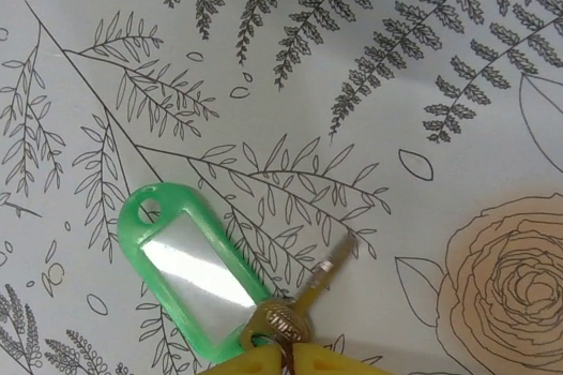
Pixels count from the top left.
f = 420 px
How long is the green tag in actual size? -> 4.6 cm
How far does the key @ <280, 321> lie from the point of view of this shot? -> 9.4 cm
